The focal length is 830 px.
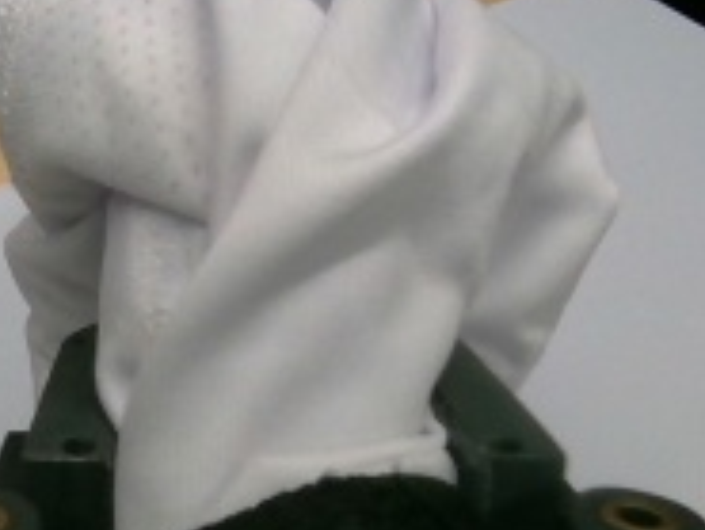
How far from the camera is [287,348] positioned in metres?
0.083

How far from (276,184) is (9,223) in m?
0.242

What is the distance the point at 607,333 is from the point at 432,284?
0.243 metres

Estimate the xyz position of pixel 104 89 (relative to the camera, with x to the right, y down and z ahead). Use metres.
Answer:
(-0.026, -0.019, 0.086)

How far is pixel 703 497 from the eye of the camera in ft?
0.905

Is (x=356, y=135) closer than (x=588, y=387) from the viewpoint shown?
Yes

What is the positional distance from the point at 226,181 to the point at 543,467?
42 millimetres

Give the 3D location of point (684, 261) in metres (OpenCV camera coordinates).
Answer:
(0.125, 0.000, 0.356)

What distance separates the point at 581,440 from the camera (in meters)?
0.281

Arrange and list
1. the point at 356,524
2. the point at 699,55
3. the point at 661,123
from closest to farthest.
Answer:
the point at 356,524
the point at 661,123
the point at 699,55

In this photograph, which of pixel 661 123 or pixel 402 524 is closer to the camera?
pixel 402 524

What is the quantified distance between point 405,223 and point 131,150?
0.030 metres

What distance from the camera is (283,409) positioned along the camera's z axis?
0.271 feet

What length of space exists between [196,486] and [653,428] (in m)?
0.241

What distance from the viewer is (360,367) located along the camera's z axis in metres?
0.086

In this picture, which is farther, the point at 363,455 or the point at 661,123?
the point at 661,123

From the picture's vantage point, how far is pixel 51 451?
0.077m

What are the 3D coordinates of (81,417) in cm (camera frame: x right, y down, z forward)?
(-2.9, 1.6, 8.5)

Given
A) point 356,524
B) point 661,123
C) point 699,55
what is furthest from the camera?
point 699,55

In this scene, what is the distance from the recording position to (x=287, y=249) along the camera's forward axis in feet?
0.264

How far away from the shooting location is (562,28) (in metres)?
0.470

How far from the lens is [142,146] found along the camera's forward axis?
0.285 feet

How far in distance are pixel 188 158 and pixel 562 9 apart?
43.5cm
